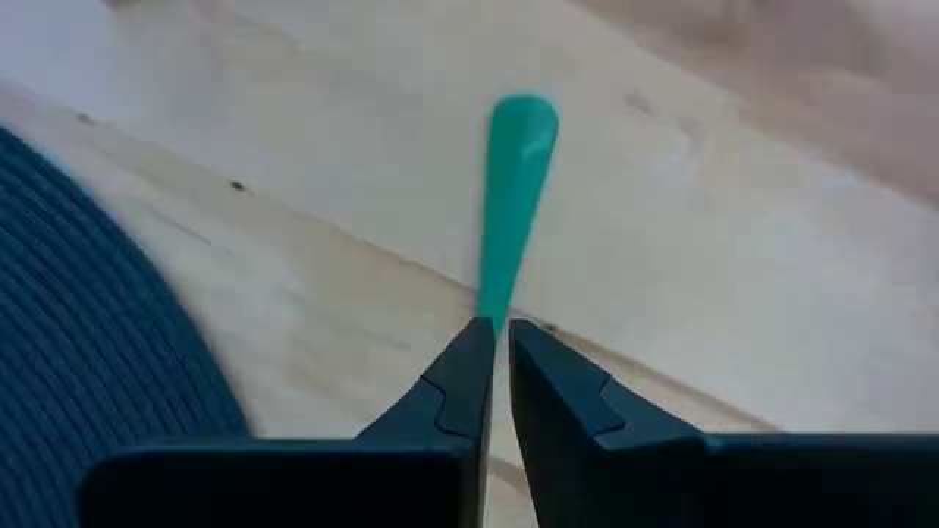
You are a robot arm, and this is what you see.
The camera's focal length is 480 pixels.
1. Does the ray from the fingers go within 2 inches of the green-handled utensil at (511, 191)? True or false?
True.
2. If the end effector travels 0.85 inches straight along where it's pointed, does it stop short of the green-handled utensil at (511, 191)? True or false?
True.
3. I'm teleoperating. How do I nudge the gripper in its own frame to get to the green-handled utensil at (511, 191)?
0.1 inches to the right; 1.0 inches up; 2.0 inches forward.
